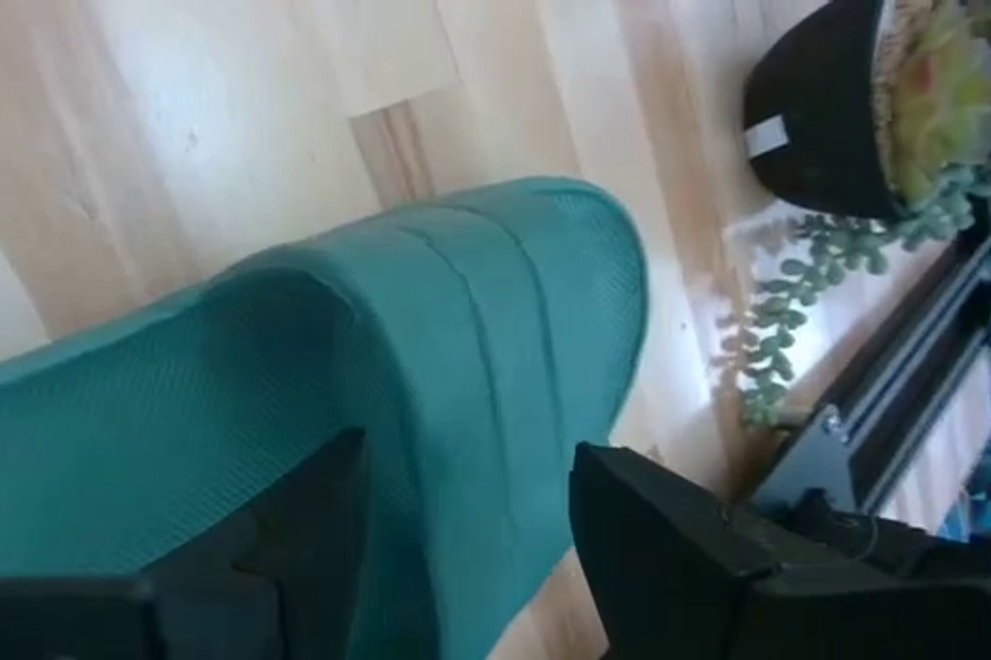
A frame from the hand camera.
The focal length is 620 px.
State the lateral offset of the teal slide with respect to the gripper tips. Answer in inches. Tell me briefly.
Answer:
0.2 inches left or so.
Is the wood plank seen at x=384, y=36 on the gripper's right or left side? Tell me briefly.
Answer:
Going by the photo, left.
Along the gripper's forward direction, how far do the fingertips have left to the wood plank seen at x=384, y=36 in inches? Tell me briefly.
Answer:
3.9 inches from the fingertips.
Seen from my wrist camera, is the teal slide above or below my line, and how far in inches? Answer in a sentence.
Answer:
Offset is 0.8 inches up.
